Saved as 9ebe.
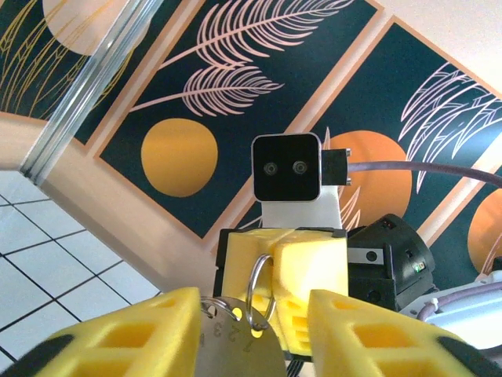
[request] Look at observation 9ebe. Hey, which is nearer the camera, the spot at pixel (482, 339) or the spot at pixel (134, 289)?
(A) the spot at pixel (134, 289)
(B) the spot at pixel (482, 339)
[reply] B
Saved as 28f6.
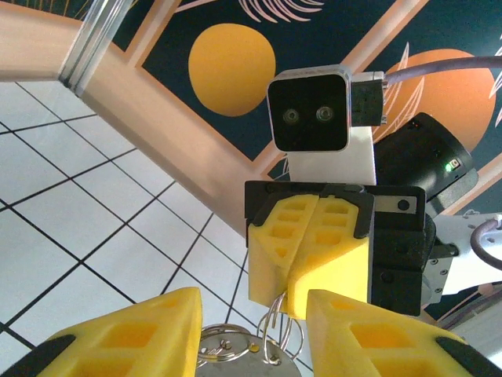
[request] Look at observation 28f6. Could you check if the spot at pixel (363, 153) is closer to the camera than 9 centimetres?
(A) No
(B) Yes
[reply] A
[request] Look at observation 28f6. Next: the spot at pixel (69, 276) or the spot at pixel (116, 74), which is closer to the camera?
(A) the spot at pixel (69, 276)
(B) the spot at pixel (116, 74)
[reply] A
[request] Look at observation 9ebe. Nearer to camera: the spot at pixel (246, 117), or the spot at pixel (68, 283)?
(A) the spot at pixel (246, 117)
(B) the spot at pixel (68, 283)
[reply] B
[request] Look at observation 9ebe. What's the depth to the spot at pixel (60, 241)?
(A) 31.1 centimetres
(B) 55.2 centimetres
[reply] B
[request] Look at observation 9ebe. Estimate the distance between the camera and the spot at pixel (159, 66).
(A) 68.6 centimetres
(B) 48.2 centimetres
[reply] A
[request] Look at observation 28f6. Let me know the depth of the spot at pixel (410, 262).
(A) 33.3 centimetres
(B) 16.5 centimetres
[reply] B
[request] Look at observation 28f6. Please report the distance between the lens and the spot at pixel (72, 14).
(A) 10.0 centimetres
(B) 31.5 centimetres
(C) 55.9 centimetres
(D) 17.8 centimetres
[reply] C
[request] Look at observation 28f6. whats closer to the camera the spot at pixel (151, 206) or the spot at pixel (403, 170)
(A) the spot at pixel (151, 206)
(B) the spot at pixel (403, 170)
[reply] B
